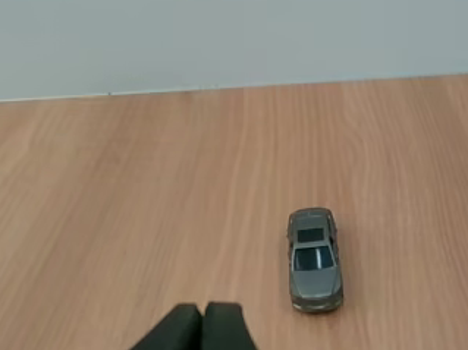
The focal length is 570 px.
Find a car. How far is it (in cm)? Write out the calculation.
Position in the image: (311, 232)
Edges: (290, 260), (338, 259)
Apparent size = √((338 - 290)² + (260 - 259)²) = 48 px
Actual size ≈ 2.4 cm
Depth = focal length × actual size / apparent size = 570 × 2.4 / 48 = 28.5 cm
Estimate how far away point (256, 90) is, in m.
0.472
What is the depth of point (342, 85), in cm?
46.4
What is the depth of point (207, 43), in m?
0.469
